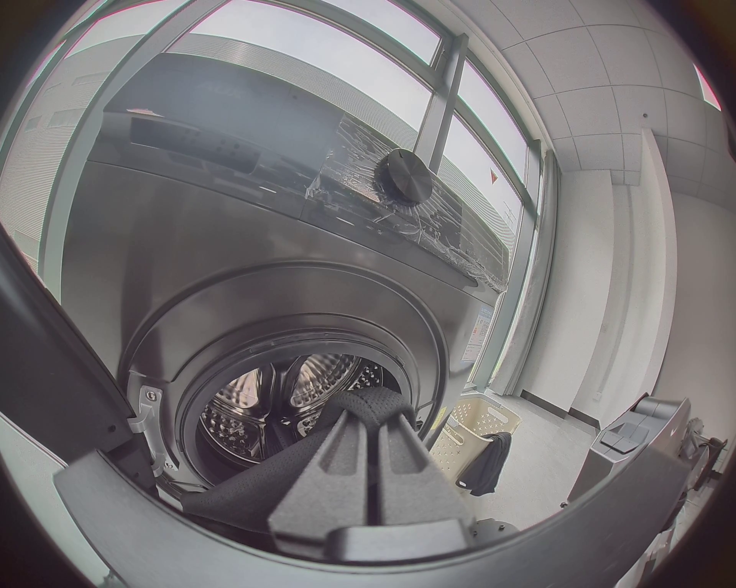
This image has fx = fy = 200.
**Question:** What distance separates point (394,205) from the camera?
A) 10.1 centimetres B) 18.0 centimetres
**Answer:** B)

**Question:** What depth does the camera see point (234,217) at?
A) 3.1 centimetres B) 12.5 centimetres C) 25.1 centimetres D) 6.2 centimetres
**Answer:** B)

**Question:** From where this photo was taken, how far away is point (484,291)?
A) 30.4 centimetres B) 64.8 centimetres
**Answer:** A)

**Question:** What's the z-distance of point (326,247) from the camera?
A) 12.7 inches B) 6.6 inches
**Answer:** B)

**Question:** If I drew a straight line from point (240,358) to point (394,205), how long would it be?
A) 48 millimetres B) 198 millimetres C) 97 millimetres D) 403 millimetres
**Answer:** B)

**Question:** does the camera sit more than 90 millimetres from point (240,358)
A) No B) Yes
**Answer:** B)

